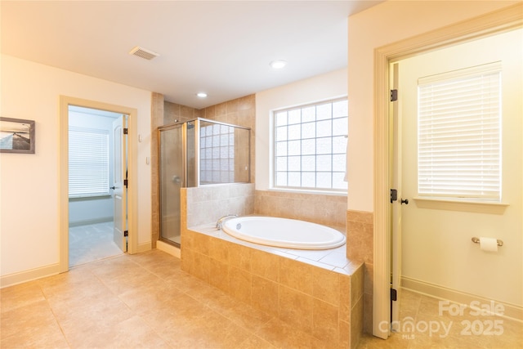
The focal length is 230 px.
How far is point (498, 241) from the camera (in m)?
1.89
